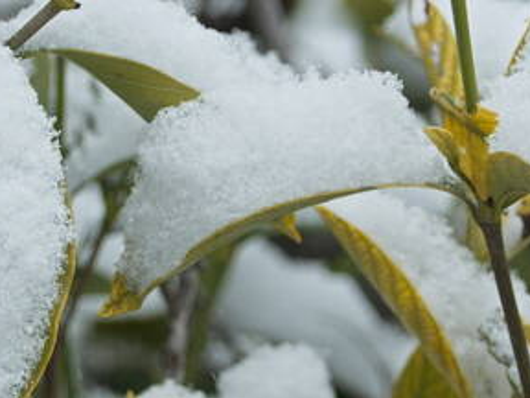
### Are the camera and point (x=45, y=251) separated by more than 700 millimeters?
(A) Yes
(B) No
(B)

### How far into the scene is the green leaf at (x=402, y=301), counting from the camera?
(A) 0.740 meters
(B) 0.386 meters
(B)

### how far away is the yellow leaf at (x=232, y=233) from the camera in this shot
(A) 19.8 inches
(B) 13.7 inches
(B)

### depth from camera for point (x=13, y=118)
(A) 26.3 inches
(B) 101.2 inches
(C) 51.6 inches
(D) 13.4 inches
(D)

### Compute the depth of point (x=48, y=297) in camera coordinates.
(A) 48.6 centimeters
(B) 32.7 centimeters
(B)

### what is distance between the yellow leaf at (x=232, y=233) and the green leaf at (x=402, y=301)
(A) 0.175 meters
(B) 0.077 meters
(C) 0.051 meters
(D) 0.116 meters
(C)

